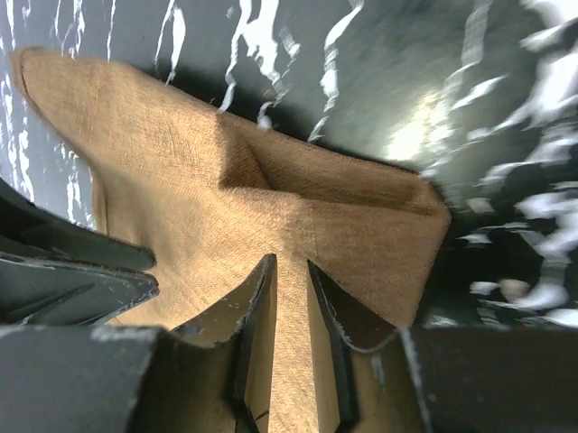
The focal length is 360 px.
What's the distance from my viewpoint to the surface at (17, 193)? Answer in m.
0.213 meters
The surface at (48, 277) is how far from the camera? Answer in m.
0.181 meters
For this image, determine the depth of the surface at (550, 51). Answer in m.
0.086 meters
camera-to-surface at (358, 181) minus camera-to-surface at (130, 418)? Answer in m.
0.099 meters
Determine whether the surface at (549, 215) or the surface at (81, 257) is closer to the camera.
the surface at (549, 215)
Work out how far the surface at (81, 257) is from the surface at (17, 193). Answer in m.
0.053 meters
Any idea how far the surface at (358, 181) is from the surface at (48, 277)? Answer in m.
0.165 meters
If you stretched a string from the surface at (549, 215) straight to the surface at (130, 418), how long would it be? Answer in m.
0.107 meters
